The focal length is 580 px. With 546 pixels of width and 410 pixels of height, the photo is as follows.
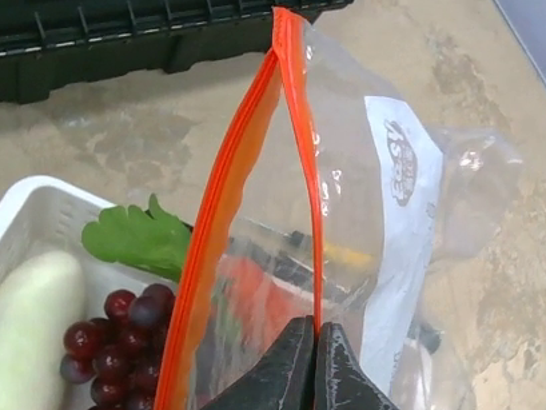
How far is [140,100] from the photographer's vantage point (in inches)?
19.33

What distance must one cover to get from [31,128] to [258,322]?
1.139ft

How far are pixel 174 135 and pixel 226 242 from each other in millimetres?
335

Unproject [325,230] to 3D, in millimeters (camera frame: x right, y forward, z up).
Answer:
(14, 147, -7)

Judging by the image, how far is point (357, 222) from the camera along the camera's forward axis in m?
0.155

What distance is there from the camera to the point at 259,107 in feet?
0.495

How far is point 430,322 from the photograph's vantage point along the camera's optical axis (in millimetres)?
516

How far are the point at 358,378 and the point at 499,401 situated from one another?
0.486 meters

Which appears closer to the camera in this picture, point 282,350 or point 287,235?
point 282,350

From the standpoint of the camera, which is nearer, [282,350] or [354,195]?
[282,350]

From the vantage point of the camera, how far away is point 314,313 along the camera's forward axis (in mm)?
141

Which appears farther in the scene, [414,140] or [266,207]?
[414,140]

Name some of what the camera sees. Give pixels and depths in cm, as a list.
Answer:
- zipper [243,174]: 16.2 cm

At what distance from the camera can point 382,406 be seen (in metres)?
0.085

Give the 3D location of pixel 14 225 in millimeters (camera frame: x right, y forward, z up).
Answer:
(-143, 340, -12)

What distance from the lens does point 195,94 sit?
0.514m

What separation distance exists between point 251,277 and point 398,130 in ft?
0.206

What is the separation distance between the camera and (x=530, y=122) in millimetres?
690
